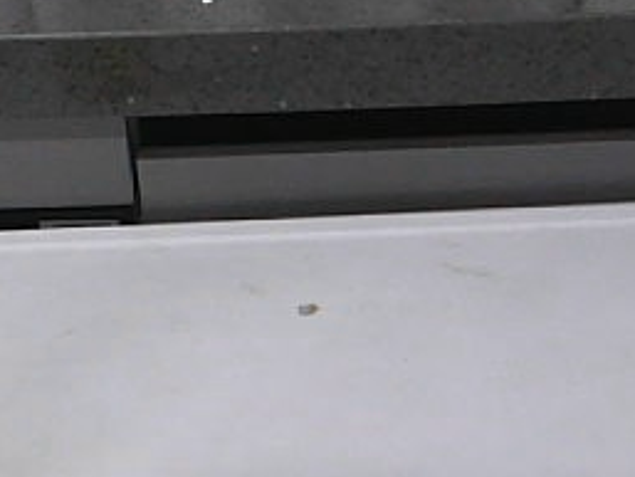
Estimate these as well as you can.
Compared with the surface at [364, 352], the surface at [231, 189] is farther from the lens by twelve centimetres.
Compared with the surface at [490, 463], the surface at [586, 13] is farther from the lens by fourteen centimetres.
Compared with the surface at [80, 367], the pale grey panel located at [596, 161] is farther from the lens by eleven centimetres.
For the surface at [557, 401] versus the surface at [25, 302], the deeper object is the surface at [25, 302].
